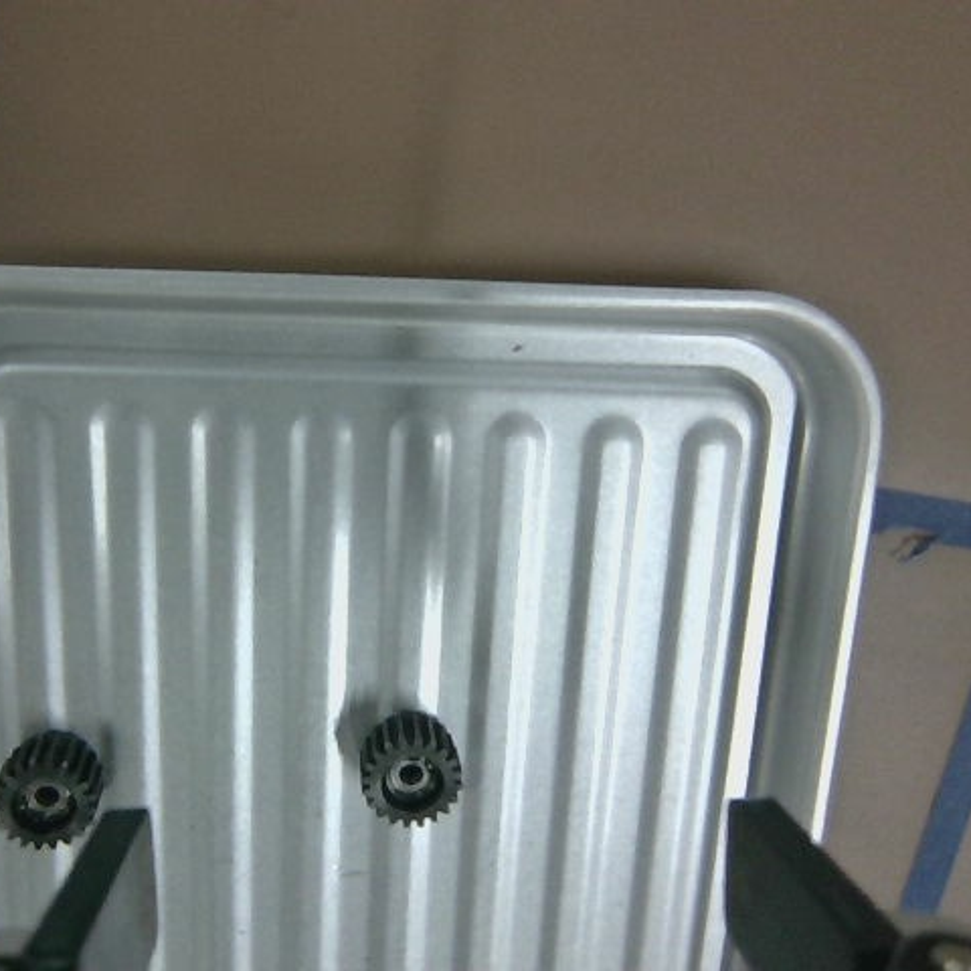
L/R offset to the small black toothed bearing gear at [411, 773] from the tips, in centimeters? 0.2 cm to the left.
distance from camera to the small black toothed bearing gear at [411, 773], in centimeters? ~19.9 cm.
